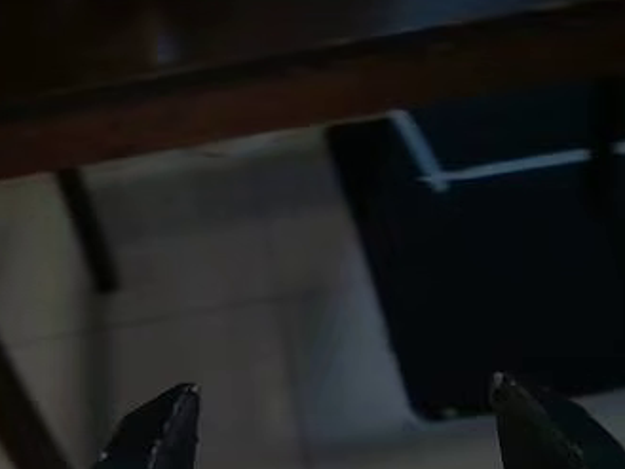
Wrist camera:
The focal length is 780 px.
What depth would a depth sensor at the camera report for the spot at pixel (0, 422)? -> Around 71.8 cm.
Tell me the distance between the spot at pixel (460, 4) and the spot at pixel (418, 435). -> I get 64.1 cm.
What's the distance to the spot at pixel (145, 456) from the camera position? -> Looks like 8.6 cm.
